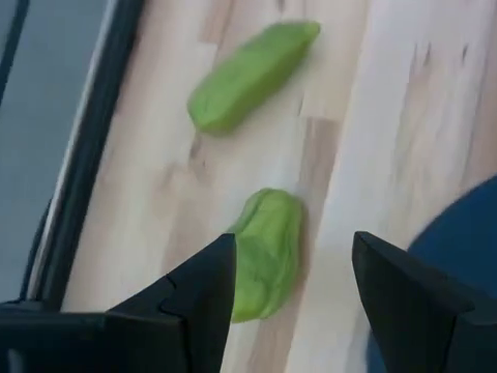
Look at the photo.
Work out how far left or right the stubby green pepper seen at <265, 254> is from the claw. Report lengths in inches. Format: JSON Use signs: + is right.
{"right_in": -0.4}
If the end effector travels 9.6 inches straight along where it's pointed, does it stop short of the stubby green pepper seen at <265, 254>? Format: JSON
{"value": false}
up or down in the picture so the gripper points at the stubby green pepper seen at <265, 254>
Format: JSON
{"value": "down"}
